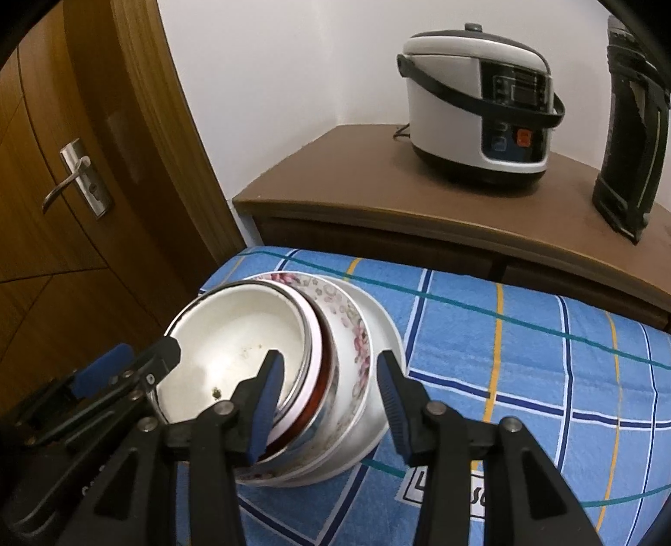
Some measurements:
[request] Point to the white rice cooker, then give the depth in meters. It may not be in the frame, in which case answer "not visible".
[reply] (478, 107), 0.205 m
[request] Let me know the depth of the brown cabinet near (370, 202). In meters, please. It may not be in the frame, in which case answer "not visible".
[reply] Around 0.295 m.
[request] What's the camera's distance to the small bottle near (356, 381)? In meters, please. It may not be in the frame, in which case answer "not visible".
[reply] not visible
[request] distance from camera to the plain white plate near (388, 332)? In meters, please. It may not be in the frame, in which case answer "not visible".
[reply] Around 0.215 m.
